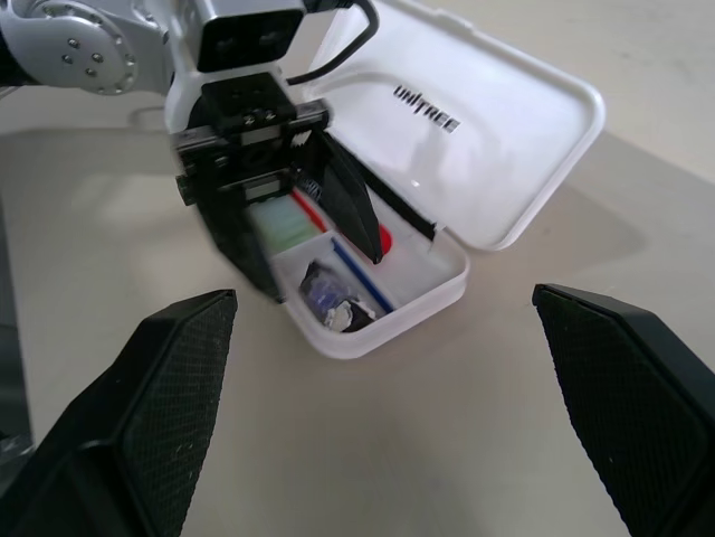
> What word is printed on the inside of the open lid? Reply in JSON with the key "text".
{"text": "UNITREE"}
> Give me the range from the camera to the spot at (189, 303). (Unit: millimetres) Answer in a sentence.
The range from the camera to the spot at (189, 303) is 86mm.
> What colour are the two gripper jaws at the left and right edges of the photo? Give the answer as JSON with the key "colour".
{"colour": "black"}
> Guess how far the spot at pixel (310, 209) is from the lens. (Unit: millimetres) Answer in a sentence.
By my estimate, the spot at pixel (310, 209) is 238mm from the camera.
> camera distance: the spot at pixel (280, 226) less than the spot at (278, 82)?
no
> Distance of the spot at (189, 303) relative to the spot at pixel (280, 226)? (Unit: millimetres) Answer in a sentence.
Measured point to point, the spot at pixel (280, 226) and the spot at (189, 303) are 149mm apart.
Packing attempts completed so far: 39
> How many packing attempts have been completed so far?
39 attempts
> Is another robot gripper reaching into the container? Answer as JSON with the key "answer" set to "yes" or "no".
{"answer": "yes"}
